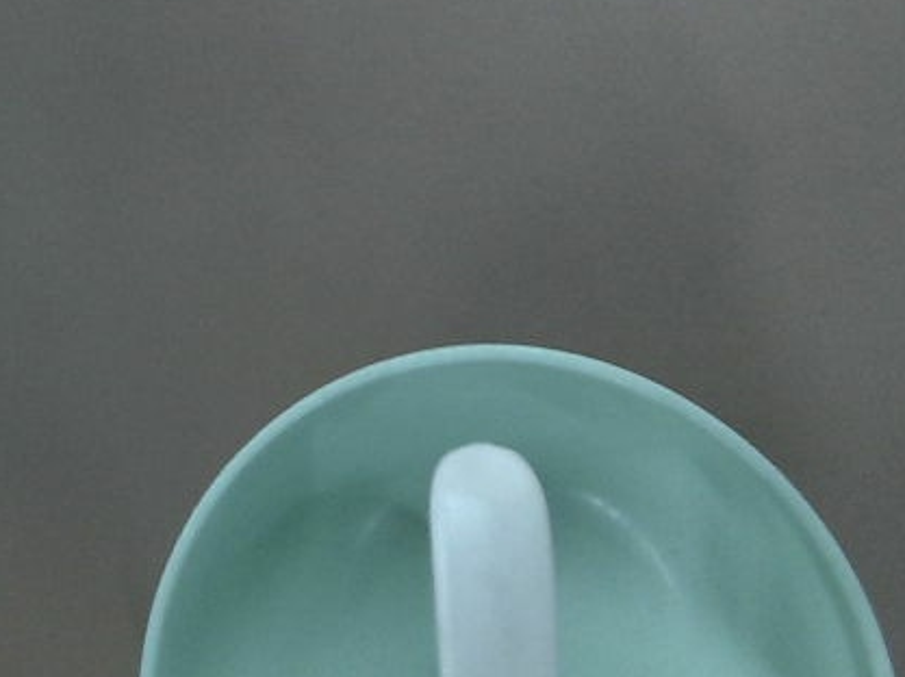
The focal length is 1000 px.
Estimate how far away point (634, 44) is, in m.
0.240
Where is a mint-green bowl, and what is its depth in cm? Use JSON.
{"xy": [281, 626], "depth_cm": 22.1}
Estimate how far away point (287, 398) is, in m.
0.250
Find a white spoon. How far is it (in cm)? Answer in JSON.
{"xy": [491, 626], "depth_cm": 12.7}
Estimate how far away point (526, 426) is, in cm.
20.3
